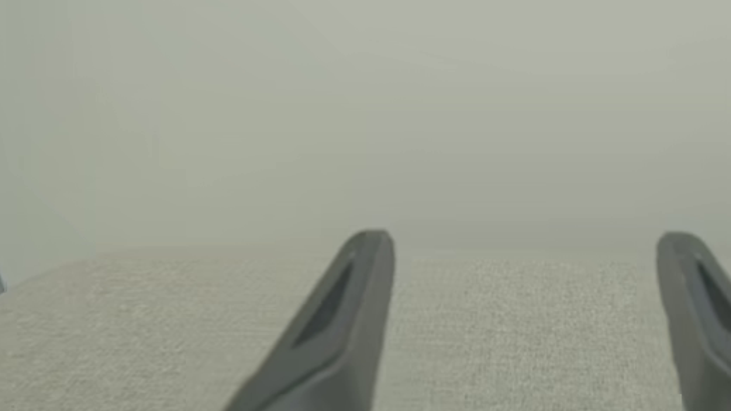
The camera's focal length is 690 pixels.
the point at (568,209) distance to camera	28.6 in
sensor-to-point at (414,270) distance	17.1 in
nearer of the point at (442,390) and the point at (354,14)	the point at (442,390)
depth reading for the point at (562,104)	26.8 in
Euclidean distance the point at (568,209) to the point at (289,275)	14.8 in
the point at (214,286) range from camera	18.0 in
